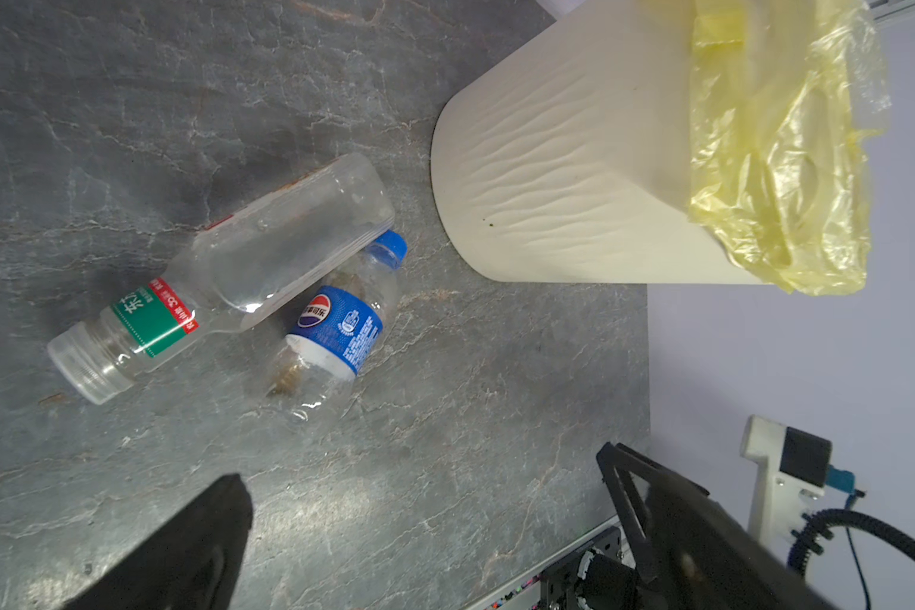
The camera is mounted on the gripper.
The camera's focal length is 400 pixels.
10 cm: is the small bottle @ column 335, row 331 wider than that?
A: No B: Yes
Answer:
A: No
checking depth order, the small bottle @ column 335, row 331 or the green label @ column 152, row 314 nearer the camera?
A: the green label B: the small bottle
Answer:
A: the green label
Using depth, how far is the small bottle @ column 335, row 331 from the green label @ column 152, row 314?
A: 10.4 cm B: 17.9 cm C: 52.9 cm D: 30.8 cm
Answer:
A: 10.4 cm
